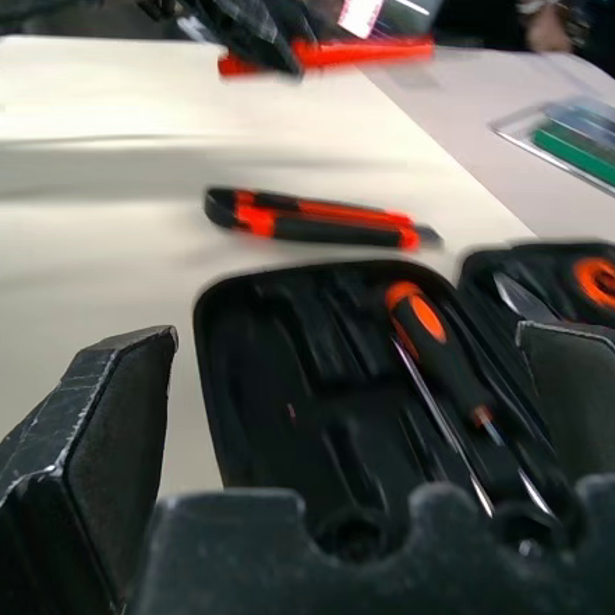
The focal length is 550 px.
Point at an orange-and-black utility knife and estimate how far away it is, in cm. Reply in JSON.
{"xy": [260, 214], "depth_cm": 34.1}
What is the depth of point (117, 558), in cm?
6.6
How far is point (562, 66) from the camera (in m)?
0.821
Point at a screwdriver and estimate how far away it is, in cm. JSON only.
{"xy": [424, 332], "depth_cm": 27.5}
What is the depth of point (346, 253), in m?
0.356
